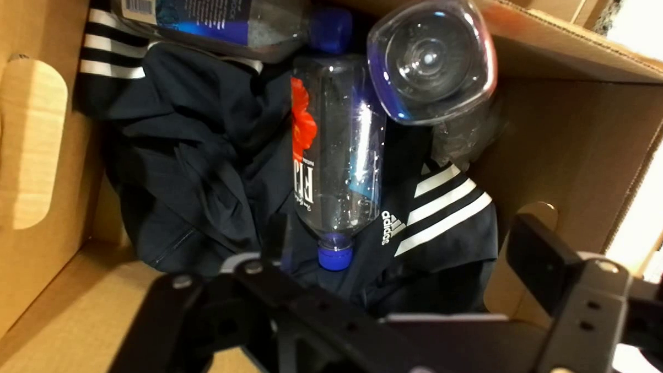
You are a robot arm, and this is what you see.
**Does the spot at (x=508, y=271) appear closer to the camera than the spot at (x=446, y=34) in this picture?**
no

**Is the spot at (x=501, y=340) farther from the camera than the spot at (x=559, y=244)?**
no

**What is the true 3D distance from the spot at (x=163, y=220) to the spot at (x=508, y=271) (centimetres)? No need to be exact. Just the number.**
34

**how far away is the spot at (x=494, y=173) from the camera in this shot
(Unit: centimetres) No need to be exact. Just the number.**
41

**Depth reading at the spot at (x=163, y=220) (centimetres)? No need to be exact. Just the number.**
42

**Can you tell how far the spot at (x=32, y=189) is from the camera (centimetres)? No need to be exact. Just the number.**
24

